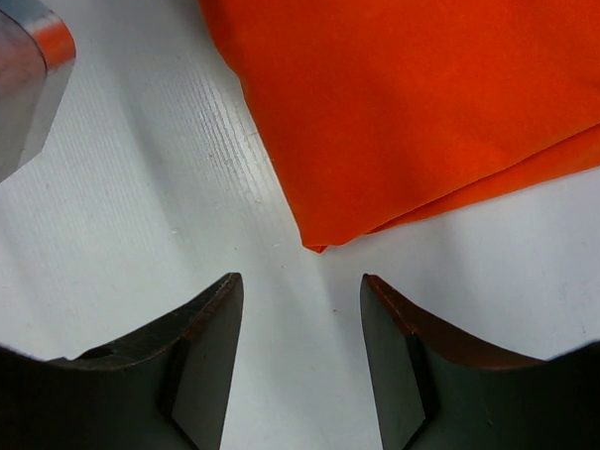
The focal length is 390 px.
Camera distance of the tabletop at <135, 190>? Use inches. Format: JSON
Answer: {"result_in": 8.6}
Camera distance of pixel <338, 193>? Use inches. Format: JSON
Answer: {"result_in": 7.4}
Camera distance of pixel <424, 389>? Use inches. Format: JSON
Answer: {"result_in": 2.7}
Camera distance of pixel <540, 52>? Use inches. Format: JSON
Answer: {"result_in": 6.4}
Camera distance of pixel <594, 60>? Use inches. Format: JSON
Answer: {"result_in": 6.2}
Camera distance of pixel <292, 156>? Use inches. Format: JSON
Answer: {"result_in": 7.4}
